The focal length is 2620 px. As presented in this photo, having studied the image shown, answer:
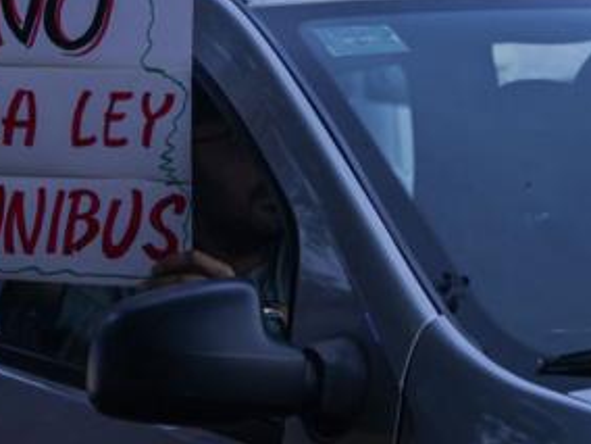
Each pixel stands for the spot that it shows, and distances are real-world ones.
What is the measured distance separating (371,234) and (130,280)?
0.51m

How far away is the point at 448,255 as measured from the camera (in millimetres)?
3273

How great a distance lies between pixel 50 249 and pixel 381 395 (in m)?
0.75

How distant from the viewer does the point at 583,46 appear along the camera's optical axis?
12.4ft

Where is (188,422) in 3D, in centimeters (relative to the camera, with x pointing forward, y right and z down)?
(312, -13, 24)

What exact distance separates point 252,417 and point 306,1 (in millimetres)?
788

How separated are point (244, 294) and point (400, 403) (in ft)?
0.75

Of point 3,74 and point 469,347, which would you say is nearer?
point 469,347

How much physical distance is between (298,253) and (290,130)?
0.56 ft

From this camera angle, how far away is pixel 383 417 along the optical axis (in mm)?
3137

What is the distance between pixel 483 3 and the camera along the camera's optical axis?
12.5ft

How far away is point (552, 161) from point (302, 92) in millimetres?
344

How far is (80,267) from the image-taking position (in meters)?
3.70

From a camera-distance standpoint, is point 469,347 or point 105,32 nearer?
point 469,347

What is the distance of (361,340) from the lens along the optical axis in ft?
10.5

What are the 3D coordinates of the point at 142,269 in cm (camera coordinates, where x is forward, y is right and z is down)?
(366, -21, 7)

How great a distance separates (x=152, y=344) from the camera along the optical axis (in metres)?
3.04

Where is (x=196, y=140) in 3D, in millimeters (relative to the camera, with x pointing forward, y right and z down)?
(3744, -141, -116)

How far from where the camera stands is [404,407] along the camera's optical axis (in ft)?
10.2

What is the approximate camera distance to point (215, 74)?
364 centimetres
